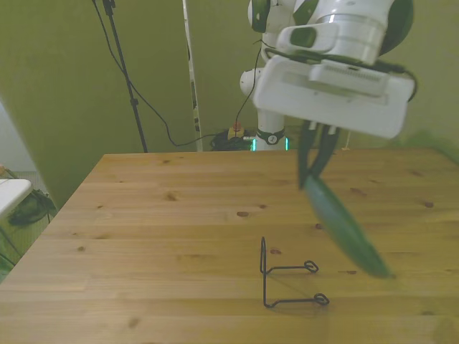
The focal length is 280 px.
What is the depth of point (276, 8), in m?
0.722
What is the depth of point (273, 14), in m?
0.735
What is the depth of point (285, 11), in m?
0.726
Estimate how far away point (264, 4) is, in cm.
71.3
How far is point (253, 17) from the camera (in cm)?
74.9
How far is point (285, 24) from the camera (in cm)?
75.1
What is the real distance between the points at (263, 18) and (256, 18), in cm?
1.9
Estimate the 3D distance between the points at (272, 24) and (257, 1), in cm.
6.8
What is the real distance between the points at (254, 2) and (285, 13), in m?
0.086
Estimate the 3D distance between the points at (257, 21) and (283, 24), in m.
0.072
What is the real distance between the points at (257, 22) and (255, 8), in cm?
3.5
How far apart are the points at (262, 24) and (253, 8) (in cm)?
4.6
